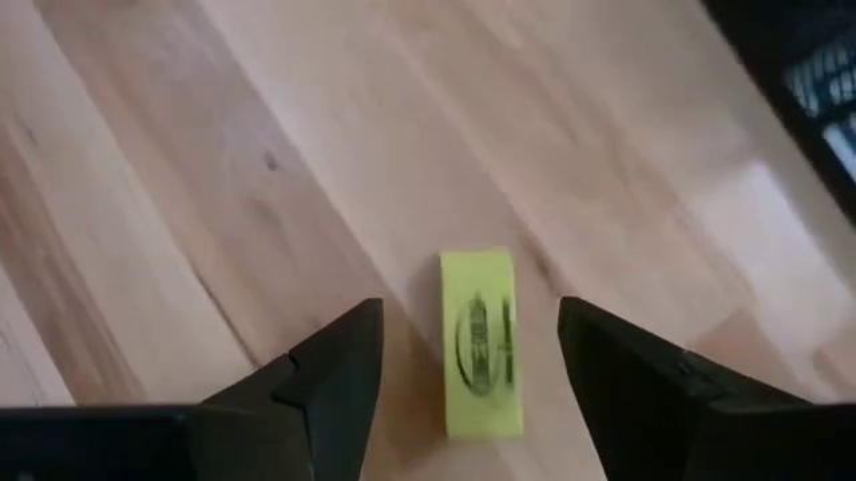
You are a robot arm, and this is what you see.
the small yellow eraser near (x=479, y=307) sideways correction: Right: 0.1cm
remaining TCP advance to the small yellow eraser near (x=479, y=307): 0.8cm
